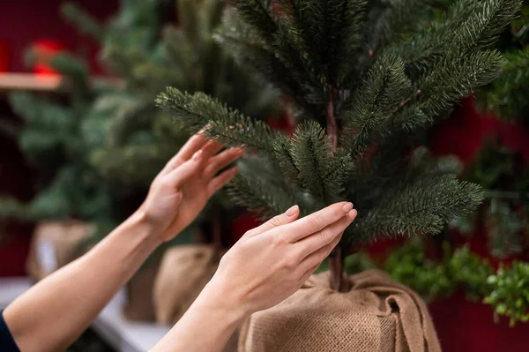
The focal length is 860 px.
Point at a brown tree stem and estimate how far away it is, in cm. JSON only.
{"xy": [337, 251], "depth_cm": 90.1}
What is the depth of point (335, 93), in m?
0.896
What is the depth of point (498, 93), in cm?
90.0
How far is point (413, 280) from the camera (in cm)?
109.2
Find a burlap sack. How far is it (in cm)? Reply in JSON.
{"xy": [182, 280], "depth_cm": 129.9}
